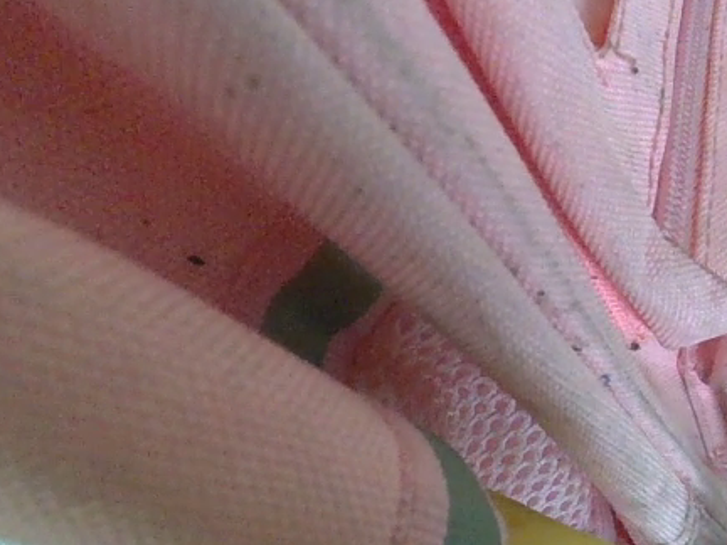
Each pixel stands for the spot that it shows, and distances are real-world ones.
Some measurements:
Input: what is distance between the spot at column 507, row 197 and the spot at column 79, row 177
Round it.
Output: Around 6 cm.
Input: Is it the case that the spot at column 504, row 264 is closer to the camera than the spot at column 295, row 335? (yes/no)
Output: Yes.
Input: If you stretched a string from the spot at column 37, row 199 straight to the spot at column 219, row 271, how long would it be? Round it.
Output: Around 3 cm.
Input: The spot at column 37, row 199 is how far from the camera? Round it.
Output: Around 10 cm.
Input: Looking at this photo, what's the depth of the spot at column 507, row 197? Round it.
Output: Around 9 cm.
Input: What's the depth to the spot at column 219, row 271? Round it.
Output: Around 11 cm.
Input: Measure the straight-line distance from the spot at column 504, row 264 to the spot at column 27, row 177. Round it.
Output: Around 7 cm.
